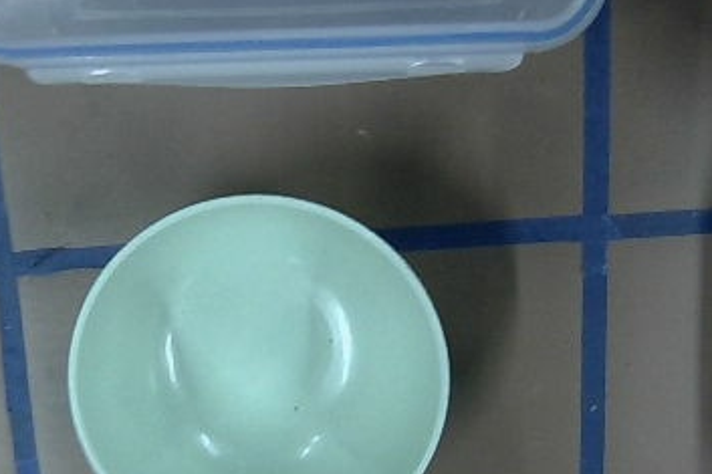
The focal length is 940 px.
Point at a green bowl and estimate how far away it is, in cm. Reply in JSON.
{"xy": [259, 362], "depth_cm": 38.3}
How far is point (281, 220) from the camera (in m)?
0.338
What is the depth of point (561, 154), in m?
0.363
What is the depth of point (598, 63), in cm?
35.5
